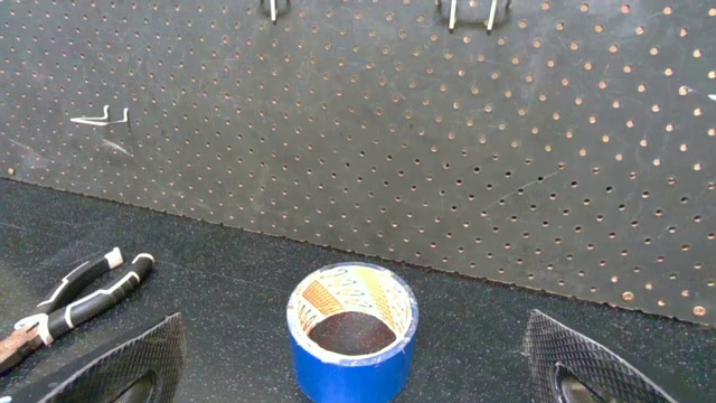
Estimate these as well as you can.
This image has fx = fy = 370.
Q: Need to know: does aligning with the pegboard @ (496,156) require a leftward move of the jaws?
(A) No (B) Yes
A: A
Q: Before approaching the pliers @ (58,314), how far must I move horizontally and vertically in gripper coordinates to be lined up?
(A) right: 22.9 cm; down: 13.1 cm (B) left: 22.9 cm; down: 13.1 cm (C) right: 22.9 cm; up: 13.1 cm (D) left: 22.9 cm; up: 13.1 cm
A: B
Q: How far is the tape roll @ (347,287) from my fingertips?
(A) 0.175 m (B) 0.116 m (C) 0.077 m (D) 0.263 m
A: A
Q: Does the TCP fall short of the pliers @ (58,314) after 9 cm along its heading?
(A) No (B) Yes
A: B
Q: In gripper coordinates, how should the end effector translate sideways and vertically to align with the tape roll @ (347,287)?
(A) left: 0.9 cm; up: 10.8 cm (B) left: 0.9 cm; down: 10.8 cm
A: B
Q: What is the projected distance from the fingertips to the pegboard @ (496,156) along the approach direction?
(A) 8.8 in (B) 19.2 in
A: A
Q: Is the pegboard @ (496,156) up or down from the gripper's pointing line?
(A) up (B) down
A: B
